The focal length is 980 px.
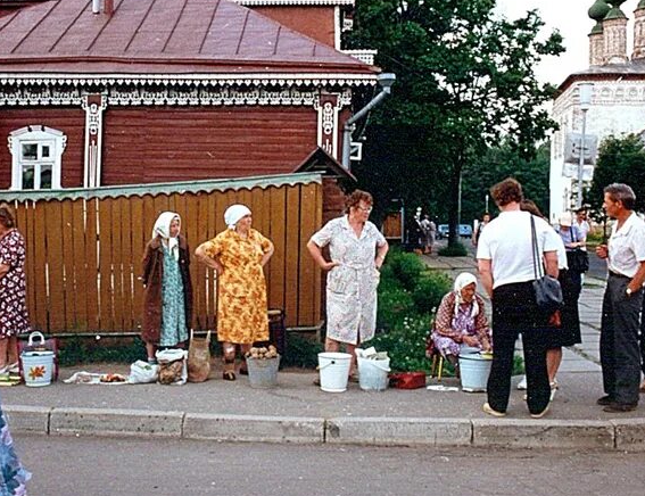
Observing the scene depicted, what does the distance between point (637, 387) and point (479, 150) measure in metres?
30.1

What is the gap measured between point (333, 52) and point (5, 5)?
403 inches

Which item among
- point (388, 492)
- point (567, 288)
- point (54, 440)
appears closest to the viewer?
point (388, 492)

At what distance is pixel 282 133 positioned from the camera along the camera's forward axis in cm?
1763

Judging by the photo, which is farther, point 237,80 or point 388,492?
point 237,80

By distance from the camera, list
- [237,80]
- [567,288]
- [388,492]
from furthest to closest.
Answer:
[237,80] > [567,288] > [388,492]

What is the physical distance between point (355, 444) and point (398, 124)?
28.4 metres

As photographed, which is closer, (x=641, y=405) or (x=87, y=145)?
(x=641, y=405)

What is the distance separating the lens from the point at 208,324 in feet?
37.9

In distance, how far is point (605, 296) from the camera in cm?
880

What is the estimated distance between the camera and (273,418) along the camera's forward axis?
7975mm

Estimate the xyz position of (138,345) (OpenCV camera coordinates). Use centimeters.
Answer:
(-214, 113, 1140)

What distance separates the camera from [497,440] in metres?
7.85

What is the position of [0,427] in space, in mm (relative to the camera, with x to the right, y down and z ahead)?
(-1651, 920, 5008)

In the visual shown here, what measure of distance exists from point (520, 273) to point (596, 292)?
51.7 feet

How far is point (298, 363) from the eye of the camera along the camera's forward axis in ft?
36.4

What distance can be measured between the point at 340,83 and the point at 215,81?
2.19 m

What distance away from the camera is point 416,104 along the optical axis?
35252 mm

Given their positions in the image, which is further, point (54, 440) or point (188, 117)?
point (188, 117)

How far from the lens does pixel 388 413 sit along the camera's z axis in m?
8.27

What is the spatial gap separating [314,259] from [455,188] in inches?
1480

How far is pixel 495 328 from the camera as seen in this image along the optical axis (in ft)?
26.6

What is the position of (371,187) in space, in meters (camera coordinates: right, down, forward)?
(1.86, -2.32, 37.57)
